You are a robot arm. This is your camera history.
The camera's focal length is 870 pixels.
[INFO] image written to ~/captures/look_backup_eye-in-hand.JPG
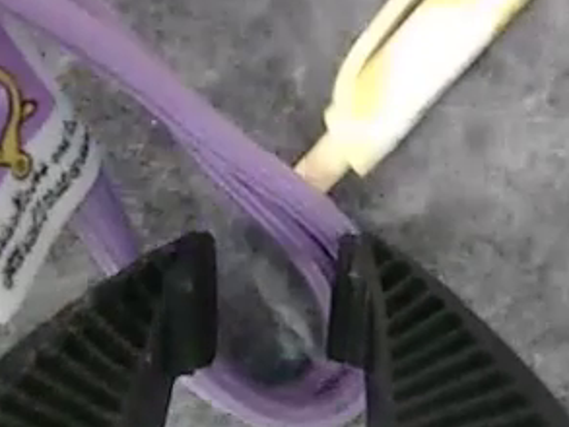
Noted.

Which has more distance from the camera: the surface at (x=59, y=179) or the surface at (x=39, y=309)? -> Measured from the camera, the farther of the surface at (x=39, y=309) and the surface at (x=59, y=179) is the surface at (x=39, y=309).
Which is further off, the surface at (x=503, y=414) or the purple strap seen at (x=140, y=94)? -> As for the surface at (x=503, y=414) and the purple strap seen at (x=140, y=94), the farther away is the purple strap seen at (x=140, y=94).
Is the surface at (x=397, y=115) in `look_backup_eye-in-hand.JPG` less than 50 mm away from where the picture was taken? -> no
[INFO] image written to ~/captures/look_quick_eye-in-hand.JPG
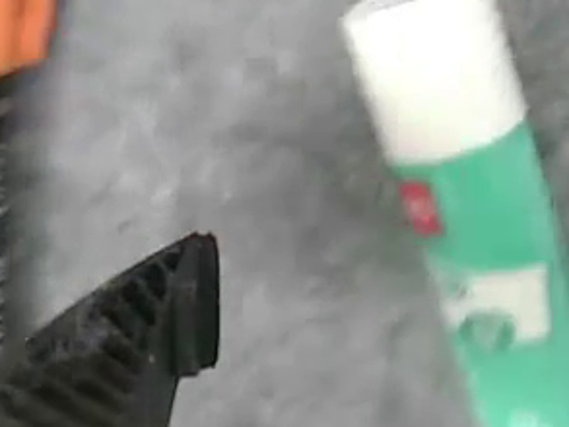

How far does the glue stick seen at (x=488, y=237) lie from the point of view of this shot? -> From the viewpoint of this photo, the glue stick seen at (x=488, y=237) is 124 mm away.
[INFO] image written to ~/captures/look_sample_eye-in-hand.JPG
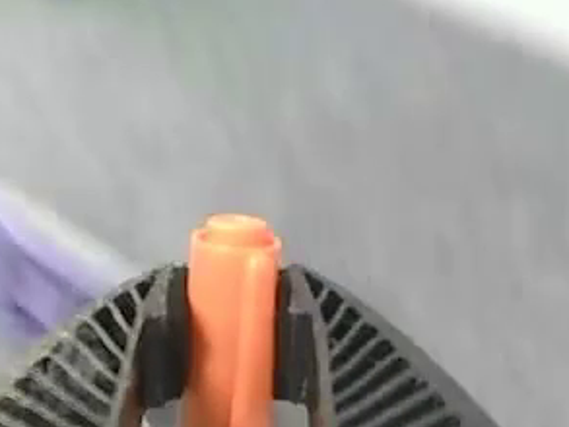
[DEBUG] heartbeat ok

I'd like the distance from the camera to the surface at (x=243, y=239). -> The depth of the surface at (x=243, y=239) is 127 mm.
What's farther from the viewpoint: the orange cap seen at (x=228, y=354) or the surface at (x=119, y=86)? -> From the camera's viewpoint, the farther of the orange cap seen at (x=228, y=354) and the surface at (x=119, y=86) is the surface at (x=119, y=86).
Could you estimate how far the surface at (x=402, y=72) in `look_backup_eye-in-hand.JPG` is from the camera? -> The camera is separated from the surface at (x=402, y=72) in `look_backup_eye-in-hand.JPG` by 124 mm.
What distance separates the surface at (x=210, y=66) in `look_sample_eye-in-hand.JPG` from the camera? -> Seen from the camera, the surface at (x=210, y=66) in `look_sample_eye-in-hand.JPG` lies at a depth of 499 mm.
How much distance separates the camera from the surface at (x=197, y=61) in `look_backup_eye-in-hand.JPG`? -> Along the camera's viewing axis, the surface at (x=197, y=61) in `look_backup_eye-in-hand.JPG` is 131 mm out.
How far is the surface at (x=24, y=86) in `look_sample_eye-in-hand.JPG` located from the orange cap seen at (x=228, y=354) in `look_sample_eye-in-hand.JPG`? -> The surface at (x=24, y=86) in `look_sample_eye-in-hand.JPG` and the orange cap seen at (x=228, y=354) in `look_sample_eye-in-hand.JPG` are 392 mm apart.
